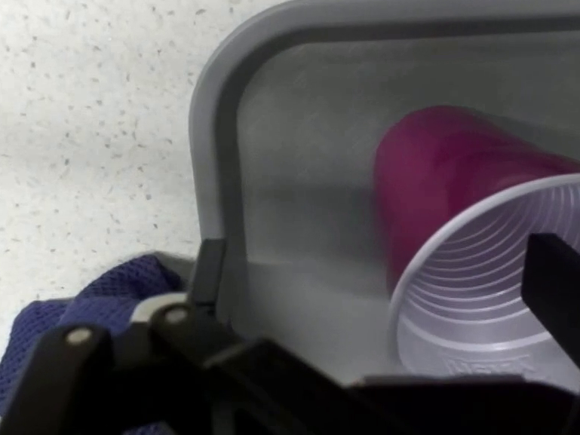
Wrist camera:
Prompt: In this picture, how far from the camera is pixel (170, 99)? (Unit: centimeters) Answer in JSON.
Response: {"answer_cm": 25}

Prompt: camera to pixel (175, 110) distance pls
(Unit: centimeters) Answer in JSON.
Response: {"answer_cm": 25}

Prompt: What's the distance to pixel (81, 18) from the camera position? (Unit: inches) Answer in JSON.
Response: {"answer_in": 9}

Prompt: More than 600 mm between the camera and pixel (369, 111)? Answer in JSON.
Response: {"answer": false}

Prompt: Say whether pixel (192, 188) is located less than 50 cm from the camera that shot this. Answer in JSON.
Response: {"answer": true}

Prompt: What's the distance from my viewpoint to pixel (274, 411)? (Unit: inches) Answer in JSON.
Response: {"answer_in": 3}

